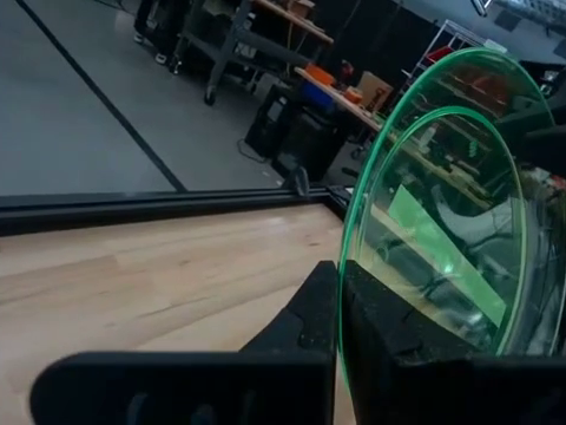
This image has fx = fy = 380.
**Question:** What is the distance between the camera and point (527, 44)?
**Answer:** about 383.2 centimeters

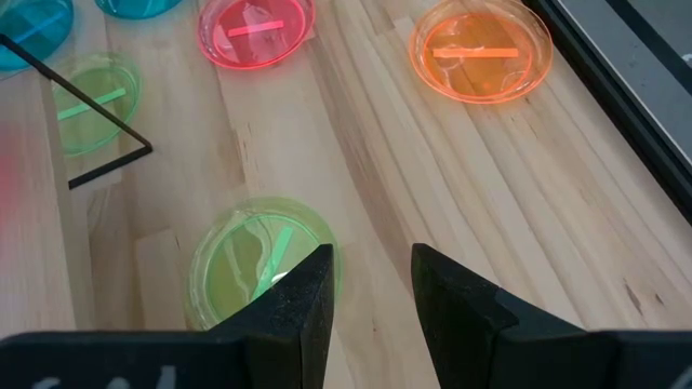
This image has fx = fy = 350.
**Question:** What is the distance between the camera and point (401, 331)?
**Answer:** about 32.0 centimeters

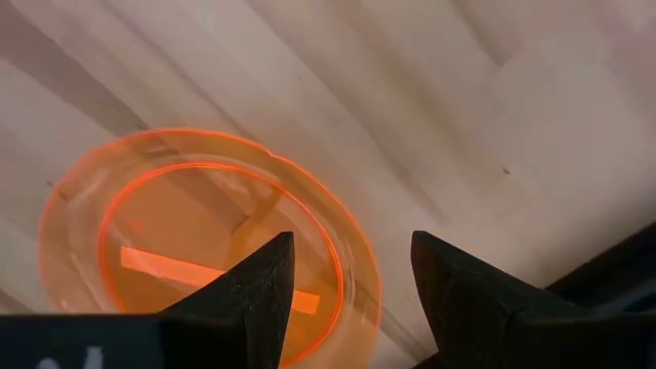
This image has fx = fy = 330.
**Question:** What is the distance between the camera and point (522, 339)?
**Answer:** about 5.6 centimeters

